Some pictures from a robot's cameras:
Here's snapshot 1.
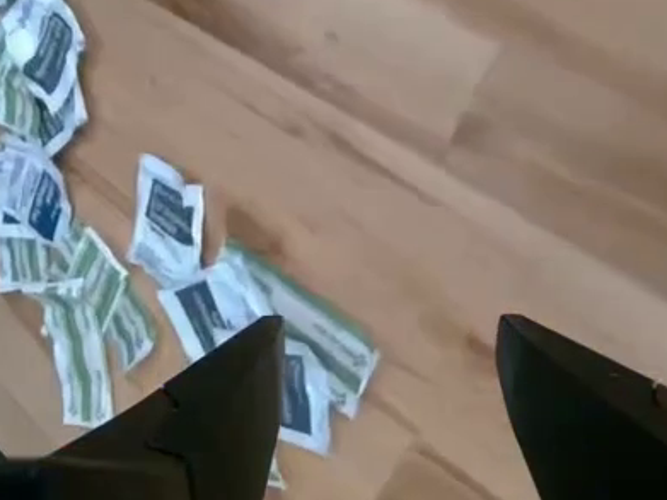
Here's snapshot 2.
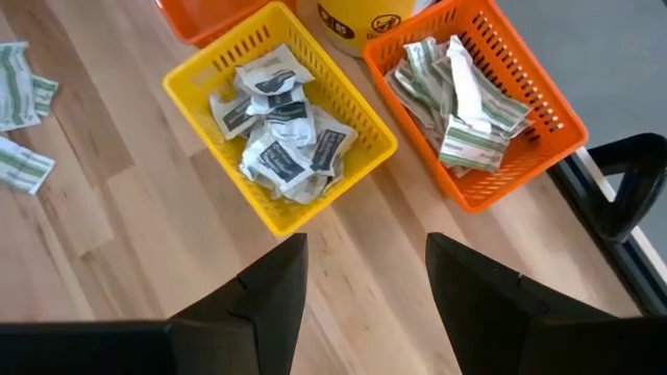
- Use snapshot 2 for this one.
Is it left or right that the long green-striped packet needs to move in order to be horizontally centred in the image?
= right
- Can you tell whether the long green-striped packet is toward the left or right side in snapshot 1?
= left
